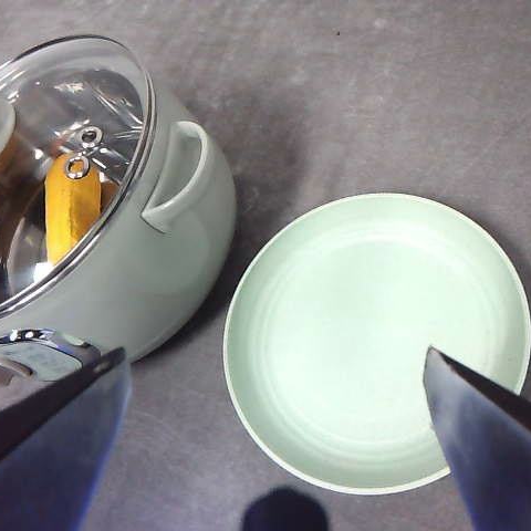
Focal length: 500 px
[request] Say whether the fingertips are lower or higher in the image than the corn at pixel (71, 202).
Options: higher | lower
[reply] lower
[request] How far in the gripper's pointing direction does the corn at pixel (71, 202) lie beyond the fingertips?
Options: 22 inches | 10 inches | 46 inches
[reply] 10 inches
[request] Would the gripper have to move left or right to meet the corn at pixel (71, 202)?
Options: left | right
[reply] left
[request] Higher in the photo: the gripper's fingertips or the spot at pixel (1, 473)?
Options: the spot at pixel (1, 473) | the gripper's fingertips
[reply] the gripper's fingertips
